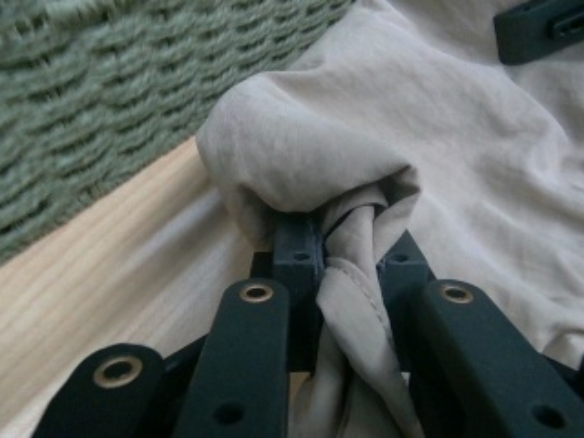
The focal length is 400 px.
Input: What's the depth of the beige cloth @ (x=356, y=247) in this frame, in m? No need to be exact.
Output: 0.09 metres
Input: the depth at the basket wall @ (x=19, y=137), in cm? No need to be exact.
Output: 12 centimetres
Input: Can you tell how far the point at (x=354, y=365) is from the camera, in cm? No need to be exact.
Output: 8 centimetres
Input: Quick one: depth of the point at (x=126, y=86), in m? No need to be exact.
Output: 0.14 metres
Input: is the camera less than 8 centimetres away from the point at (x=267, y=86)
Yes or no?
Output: No
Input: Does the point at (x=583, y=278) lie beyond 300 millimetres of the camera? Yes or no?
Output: No
